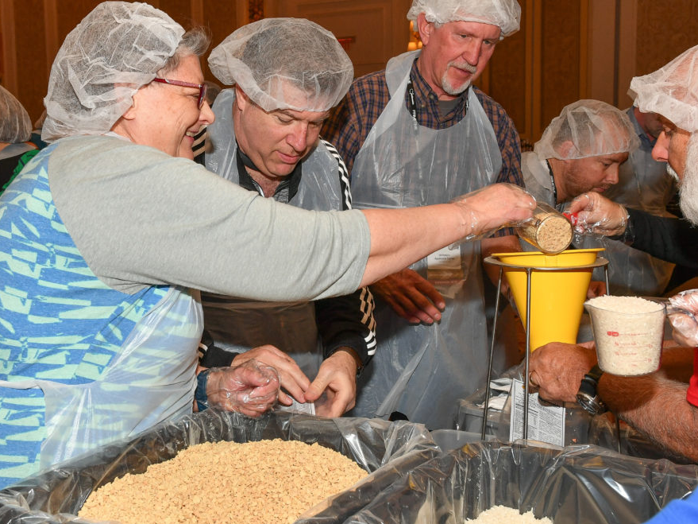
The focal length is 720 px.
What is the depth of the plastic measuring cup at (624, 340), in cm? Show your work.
Endpoints: (584, 307), (665, 307)
Actual size ≈ 12.5 cm
Apparent size = 665 − 584 = 81 px
Depth = focal length × actual size / apparent size = 720 × 12.5 / 81 = 111.1 cm
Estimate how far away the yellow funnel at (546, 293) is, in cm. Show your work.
Endpoints: (486, 262), (607, 262)
Actual size ≈ 25.5 cm
Apparent size = 607 − 486 = 121 px
Depth = focal length × actual size / apparent size = 720 × 25.5 / 121 = 151.7 cm
